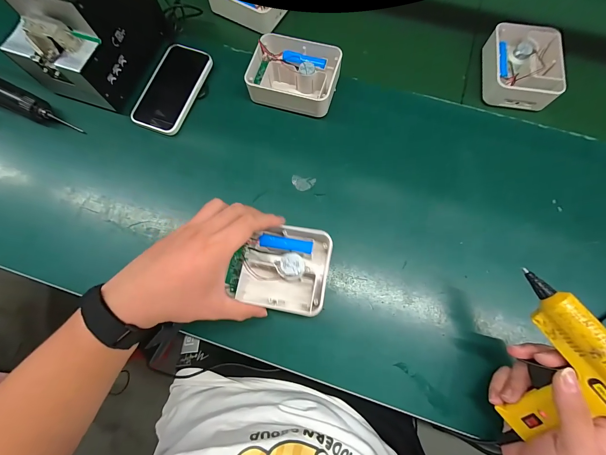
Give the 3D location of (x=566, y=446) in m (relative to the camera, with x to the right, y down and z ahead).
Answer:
(0.224, 0.185, 0.232)

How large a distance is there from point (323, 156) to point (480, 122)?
24.6 centimetres

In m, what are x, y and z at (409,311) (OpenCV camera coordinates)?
(0.136, 0.107, 0.346)

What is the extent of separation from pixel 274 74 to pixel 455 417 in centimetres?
51.7

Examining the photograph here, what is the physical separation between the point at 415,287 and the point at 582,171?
12.01 inches

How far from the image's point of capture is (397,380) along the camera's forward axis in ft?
1.090

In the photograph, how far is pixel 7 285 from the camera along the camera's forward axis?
427 mm

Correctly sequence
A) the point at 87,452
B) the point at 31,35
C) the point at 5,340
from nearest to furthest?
the point at 31,35, the point at 5,340, the point at 87,452

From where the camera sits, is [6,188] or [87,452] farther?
[87,452]

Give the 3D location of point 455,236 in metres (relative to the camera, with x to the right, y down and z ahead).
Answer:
(0.207, 0.012, 0.370)

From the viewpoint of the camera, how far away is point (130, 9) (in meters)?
0.389

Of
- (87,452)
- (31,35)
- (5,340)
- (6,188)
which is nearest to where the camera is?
(31,35)

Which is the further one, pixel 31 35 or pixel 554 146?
pixel 554 146

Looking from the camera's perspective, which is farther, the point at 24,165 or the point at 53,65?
the point at 24,165

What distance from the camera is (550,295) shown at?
255 millimetres

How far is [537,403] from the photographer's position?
0.877ft

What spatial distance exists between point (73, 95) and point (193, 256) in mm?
357

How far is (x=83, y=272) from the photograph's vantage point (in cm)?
39.7

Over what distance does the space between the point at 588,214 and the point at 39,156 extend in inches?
31.74

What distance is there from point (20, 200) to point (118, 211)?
15.3 centimetres

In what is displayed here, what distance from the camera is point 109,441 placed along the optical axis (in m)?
0.943

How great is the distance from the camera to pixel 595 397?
0.237 metres

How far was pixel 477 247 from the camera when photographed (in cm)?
36.5
